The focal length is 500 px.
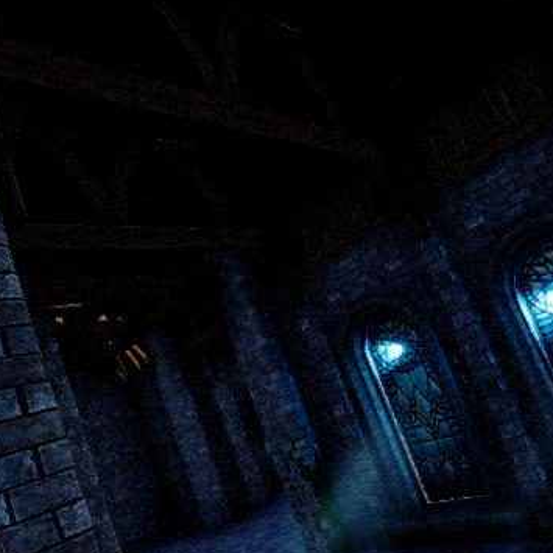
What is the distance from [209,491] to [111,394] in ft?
19.6

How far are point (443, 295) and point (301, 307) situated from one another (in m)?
3.07

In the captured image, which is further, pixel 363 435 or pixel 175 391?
pixel 175 391

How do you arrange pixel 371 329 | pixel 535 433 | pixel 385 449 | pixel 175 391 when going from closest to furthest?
pixel 535 433, pixel 385 449, pixel 371 329, pixel 175 391

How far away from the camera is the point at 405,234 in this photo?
30.5ft

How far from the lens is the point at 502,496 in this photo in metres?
8.22

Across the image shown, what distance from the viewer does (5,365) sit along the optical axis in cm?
298

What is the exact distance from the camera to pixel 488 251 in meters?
8.41

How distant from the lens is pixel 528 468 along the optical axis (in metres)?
7.95

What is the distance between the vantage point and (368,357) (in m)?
10.2

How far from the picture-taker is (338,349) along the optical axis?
1028 centimetres

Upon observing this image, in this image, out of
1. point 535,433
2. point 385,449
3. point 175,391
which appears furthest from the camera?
point 175,391

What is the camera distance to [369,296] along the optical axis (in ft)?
32.1

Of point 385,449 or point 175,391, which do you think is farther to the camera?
point 175,391

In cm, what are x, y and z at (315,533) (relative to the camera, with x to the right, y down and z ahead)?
(83, 557, 1019)

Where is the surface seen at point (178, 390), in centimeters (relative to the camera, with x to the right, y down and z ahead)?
(-382, 447, 1861)

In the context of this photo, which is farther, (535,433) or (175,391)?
(175,391)

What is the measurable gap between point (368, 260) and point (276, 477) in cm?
1357

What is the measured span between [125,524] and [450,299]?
622 inches

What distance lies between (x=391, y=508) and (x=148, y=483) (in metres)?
13.1

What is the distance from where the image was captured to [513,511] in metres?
7.83

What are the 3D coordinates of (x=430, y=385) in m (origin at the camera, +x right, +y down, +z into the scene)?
(2.88, 2.12, 9.45)

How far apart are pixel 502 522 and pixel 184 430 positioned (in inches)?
495
